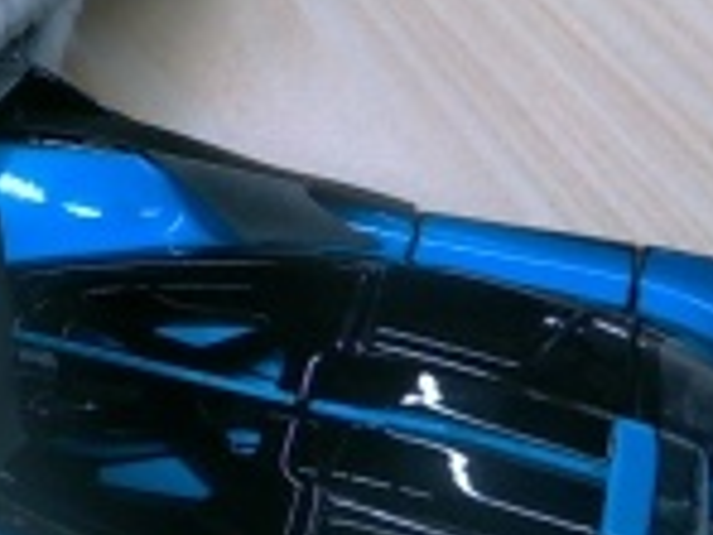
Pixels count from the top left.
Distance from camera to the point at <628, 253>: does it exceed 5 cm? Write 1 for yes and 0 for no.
1

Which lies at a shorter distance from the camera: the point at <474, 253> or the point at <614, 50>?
the point at <474, 253>

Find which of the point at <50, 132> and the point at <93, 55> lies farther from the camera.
the point at <93, 55>

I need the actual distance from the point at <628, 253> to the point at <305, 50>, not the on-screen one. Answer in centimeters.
6.9 cm

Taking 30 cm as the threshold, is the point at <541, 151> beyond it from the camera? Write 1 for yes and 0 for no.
0

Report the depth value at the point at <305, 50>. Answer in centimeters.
16.3 cm

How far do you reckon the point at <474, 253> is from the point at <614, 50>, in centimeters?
6.3 cm

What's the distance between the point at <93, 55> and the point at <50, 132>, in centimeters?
5.0 cm

